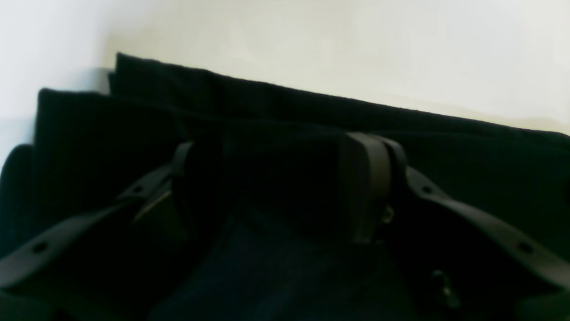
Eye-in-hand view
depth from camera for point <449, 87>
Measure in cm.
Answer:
Measured from the camera, point <449, 87> is 16.3 cm away.
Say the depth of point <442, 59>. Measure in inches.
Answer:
The camera is separated from point <442, 59> by 6.5 in.
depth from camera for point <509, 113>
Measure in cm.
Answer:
From the viewpoint of this photo, point <509, 113> is 17.6 cm away.
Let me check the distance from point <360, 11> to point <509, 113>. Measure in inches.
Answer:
The distance separating point <360, 11> and point <509, 113> is roughly 5.0 in.
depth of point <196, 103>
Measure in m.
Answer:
The distance from the camera to point <196, 103> is 0.110 m.
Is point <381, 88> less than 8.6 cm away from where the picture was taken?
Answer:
no
